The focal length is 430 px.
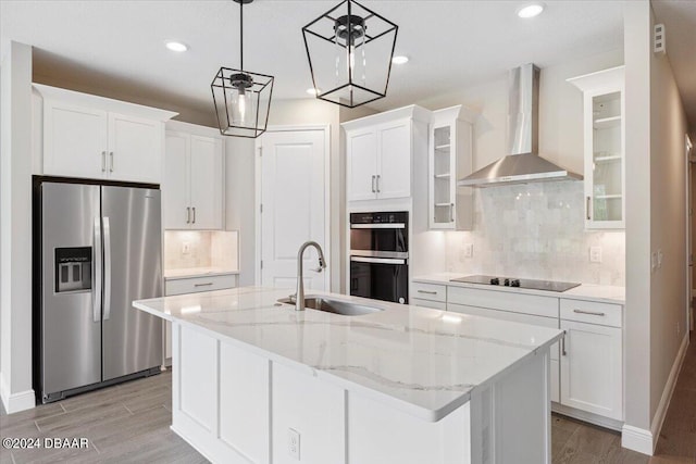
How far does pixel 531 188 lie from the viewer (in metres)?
3.62

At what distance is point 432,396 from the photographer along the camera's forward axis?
1.11 metres

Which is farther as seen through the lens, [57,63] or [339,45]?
[57,63]

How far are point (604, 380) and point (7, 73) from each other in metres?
4.67

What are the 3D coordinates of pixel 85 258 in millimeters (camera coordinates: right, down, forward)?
(-2093, 208, 3402)

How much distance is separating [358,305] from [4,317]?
2.80 metres

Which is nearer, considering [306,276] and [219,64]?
[219,64]

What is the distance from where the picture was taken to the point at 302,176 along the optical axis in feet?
14.1

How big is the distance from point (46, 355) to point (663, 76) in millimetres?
4901

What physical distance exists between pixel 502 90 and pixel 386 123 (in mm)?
1063

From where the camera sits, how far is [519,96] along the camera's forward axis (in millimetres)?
3504

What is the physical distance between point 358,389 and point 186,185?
3608 millimetres

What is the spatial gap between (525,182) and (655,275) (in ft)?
3.75

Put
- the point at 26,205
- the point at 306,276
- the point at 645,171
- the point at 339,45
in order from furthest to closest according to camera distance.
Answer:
the point at 306,276 > the point at 26,205 > the point at 645,171 > the point at 339,45

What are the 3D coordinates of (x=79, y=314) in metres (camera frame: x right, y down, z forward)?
(-2.11, 0.65, 3.36)

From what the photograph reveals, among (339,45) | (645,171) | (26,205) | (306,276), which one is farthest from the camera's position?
(306,276)

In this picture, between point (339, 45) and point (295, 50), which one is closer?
point (339, 45)

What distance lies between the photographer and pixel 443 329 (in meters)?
1.81

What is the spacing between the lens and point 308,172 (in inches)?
169

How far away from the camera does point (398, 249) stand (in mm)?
3840

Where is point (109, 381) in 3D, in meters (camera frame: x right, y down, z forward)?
(-2.00, 1.26, 3.58)

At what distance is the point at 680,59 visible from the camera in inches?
127

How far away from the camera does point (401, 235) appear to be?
381cm
